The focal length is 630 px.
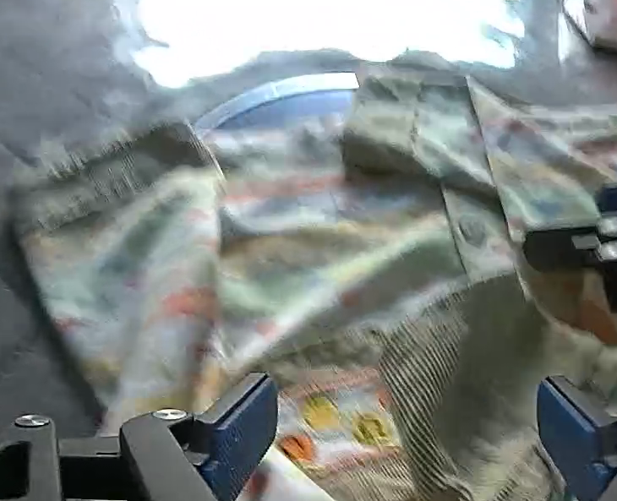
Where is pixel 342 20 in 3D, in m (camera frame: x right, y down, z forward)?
(0.022, -0.173, 0.454)

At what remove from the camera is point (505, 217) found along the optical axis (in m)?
0.301

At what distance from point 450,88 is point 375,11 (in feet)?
0.405

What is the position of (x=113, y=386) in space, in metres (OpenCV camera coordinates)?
(-0.071, 0.048, 0.216)

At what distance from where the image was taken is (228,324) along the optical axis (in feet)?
0.798

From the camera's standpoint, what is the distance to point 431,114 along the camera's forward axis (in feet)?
1.190

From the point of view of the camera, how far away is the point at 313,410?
0.706 feet

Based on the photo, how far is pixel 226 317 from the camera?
0.245 meters

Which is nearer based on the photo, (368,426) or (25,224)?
(368,426)

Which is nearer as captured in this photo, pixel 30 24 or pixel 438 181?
pixel 438 181

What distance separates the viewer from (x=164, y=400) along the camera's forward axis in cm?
20.7

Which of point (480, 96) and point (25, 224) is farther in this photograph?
point (480, 96)

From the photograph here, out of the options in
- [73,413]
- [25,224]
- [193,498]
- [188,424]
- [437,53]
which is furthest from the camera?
[437,53]

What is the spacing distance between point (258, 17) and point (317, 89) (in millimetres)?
112

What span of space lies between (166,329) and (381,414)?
0.085 meters

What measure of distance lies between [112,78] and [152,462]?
0.331 meters

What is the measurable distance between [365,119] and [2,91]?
230 mm

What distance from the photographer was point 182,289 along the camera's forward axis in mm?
247

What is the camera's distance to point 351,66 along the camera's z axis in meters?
0.403

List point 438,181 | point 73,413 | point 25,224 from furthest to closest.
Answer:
point 438,181, point 25,224, point 73,413

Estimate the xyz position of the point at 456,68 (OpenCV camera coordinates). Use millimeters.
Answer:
(100, -126, 412)

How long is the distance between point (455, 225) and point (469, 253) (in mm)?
20

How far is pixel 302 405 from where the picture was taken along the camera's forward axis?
216mm
